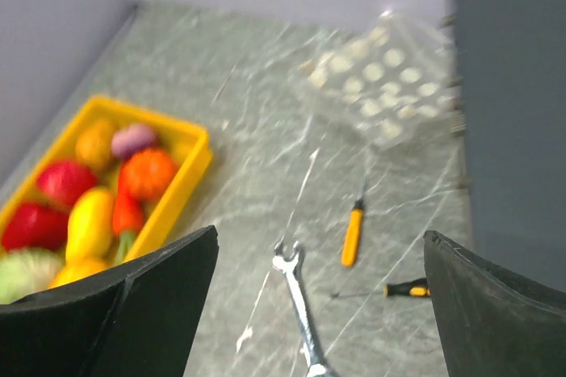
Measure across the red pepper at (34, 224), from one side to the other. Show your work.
Actual size ~ 6.3 cm
Edges: (34, 203), (34, 246)
Size in the image = 246 - 203 = 43 px
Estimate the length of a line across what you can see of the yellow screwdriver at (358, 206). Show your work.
Actual size ~ 15.7 cm
Edges: (346, 267), (366, 170)
Size in the image = sqrt((366 - 346)**2 + (267 - 170)**2) = 99 px
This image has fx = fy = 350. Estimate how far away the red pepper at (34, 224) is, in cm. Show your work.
Distance = focal length * actual size / size in the image = 350 * 6.3 / 43 = 51.3 cm
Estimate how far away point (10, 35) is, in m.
0.611
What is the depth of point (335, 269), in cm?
50.2
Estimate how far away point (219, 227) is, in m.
0.548
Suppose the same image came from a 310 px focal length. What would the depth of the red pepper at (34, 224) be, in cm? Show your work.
Distance = focal length * actual size / size in the image = 310 * 6.3 / 43 = 45.4 cm
